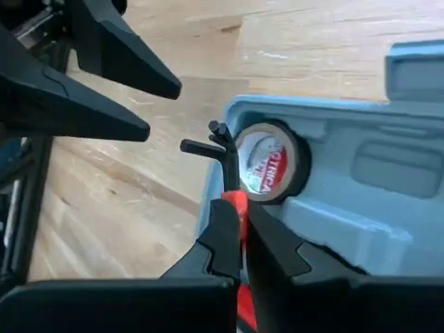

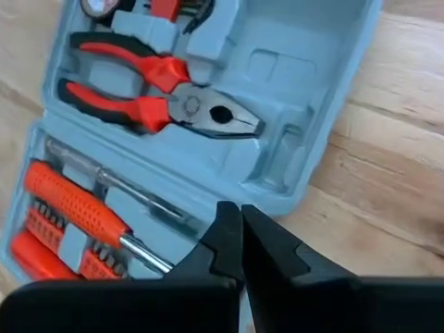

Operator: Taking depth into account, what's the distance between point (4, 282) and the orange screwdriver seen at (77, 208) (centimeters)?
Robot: 16.1 cm
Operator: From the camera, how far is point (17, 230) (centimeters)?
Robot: 22.0 cm
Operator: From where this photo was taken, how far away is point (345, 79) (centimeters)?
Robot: 12.8 cm
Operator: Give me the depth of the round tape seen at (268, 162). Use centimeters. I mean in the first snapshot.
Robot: 15.4 cm
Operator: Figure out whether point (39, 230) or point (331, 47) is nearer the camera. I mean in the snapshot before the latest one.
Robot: point (331, 47)
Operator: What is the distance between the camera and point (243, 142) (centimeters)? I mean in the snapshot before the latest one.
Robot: 16.1 cm
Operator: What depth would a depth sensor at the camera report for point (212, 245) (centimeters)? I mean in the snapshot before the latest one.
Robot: 7.2 cm
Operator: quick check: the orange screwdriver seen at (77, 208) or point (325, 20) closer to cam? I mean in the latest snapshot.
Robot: point (325, 20)
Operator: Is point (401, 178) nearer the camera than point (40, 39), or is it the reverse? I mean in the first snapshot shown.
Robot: point (401, 178)
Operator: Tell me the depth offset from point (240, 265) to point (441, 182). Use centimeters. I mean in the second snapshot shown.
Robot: 6.4 cm
